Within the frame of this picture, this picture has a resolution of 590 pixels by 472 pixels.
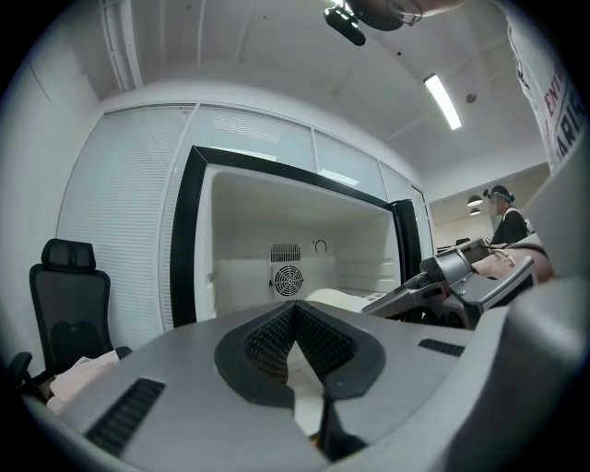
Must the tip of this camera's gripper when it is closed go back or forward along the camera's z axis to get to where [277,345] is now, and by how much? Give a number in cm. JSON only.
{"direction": "back", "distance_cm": 3.0}

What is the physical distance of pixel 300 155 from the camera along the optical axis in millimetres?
1067

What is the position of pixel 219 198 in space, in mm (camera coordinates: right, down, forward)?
(-93, -45, 157)

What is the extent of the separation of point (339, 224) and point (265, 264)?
21.5 centimetres

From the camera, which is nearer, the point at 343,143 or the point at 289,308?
the point at 289,308

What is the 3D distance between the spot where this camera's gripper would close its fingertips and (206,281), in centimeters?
9.2

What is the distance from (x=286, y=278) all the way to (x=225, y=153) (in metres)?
0.30

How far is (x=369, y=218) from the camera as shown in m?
0.30

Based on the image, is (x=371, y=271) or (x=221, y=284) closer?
(x=221, y=284)

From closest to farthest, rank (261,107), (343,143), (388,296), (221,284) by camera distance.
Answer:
(388,296), (221,284), (261,107), (343,143)

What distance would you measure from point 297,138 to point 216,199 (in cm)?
125.7

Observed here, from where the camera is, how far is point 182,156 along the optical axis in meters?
0.68

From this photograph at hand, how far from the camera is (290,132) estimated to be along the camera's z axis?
108.5 cm

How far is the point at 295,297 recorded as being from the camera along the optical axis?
0.35 metres

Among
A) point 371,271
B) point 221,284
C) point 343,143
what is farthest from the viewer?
point 343,143

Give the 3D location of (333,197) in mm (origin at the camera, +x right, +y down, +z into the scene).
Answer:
(56, -55, 198)

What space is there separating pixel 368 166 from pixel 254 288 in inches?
72.31

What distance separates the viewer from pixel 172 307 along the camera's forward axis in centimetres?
8.5

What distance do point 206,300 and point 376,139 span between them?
2.80m

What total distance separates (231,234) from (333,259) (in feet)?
1.02

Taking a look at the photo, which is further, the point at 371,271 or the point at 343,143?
the point at 343,143

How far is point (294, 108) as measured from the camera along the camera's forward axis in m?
1.18

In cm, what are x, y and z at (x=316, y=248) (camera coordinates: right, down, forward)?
(6.5, 4.2, 41.5)

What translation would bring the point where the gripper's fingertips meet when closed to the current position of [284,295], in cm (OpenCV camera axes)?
(-3.5, 10.1, 22.5)

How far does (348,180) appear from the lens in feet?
4.14

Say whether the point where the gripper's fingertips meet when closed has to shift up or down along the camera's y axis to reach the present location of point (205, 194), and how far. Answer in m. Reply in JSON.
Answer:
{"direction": "up", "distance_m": 0.091}

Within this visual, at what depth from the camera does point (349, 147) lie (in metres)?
1.42
